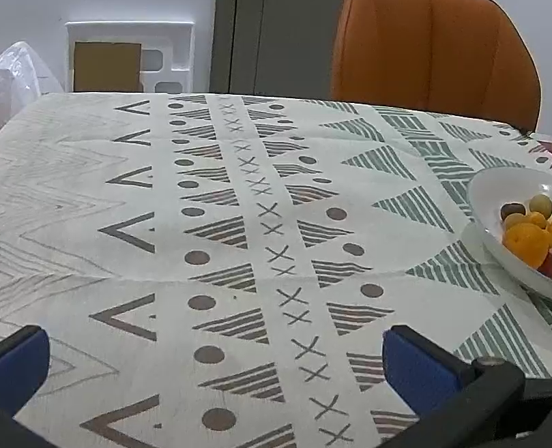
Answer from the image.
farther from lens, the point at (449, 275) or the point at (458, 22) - The point at (458, 22)
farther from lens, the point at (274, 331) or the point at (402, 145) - The point at (402, 145)
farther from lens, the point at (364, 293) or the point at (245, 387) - The point at (364, 293)
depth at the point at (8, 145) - 18.9 in
